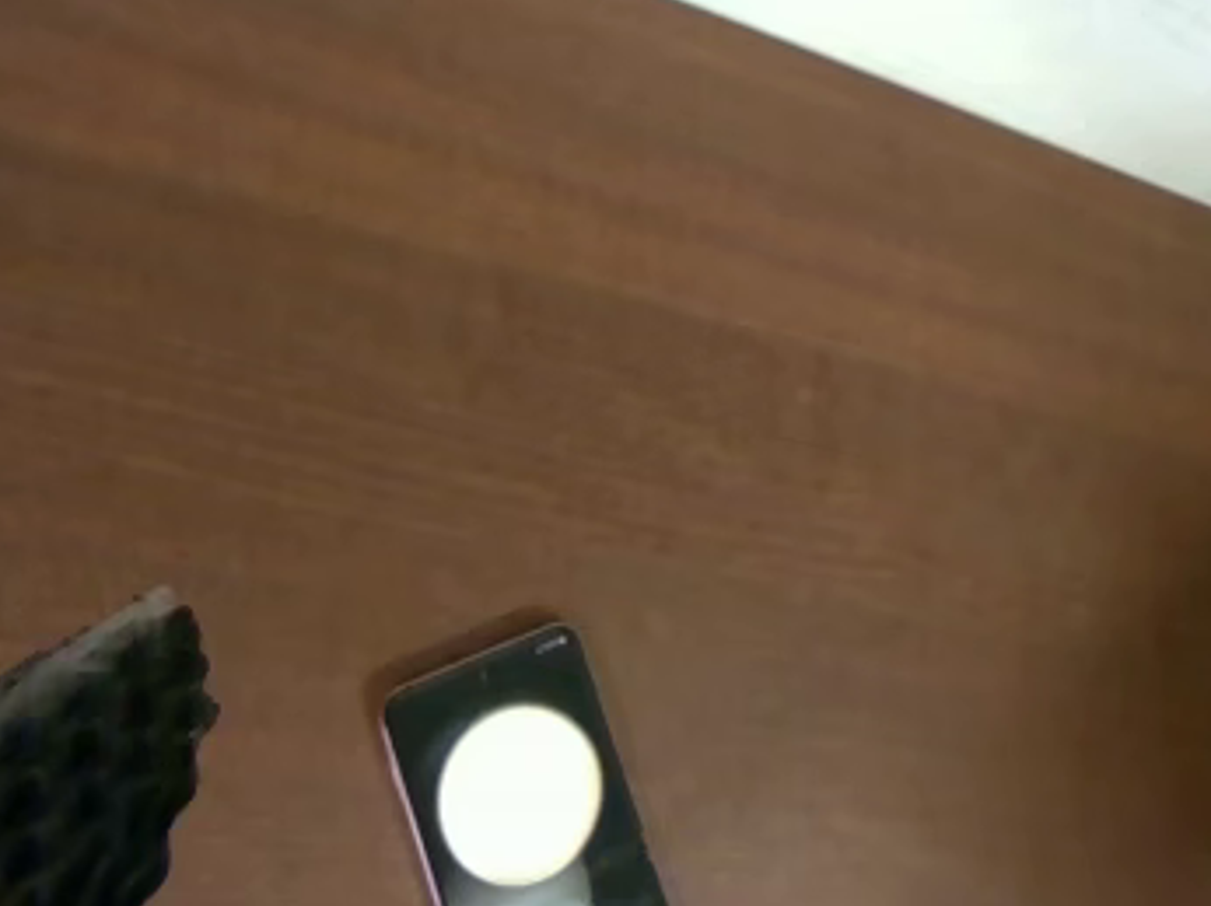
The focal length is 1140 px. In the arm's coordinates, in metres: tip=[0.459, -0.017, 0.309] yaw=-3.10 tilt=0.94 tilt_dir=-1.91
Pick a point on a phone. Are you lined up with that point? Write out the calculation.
Phone: pixel (495, 725)
Where the gripper would land, going straight down: (297, 729)
Offset right in the picture ≈ 0.063 m
Offset up in the picture ≈ 0.002 m
Picture right, in the arm's axes = (cos(yaw), sin(yaw)) = (cos(-3.10), sin(-3.10)) = (-0.999, -0.042)
Picture up, in the arm's axes = (-sin(yaw), cos(yaw)) = (0.042, -0.999)
Move = offset right · picture right + offset up · picture up = 0.063 · (-0.999, -0.042) + 0.002 · (0.042, -0.999) = (-0.063, -0.005) m
New position = tip + move = (0.459, -0.017) + (-0.063, -0.005) = (0.396, -0.022) m
Distance to move = √((-0.063)² + (-0.005)²) = 0.063 m
Lined up (within 0.02 m)? 0.063 ≥ 0.02, so no
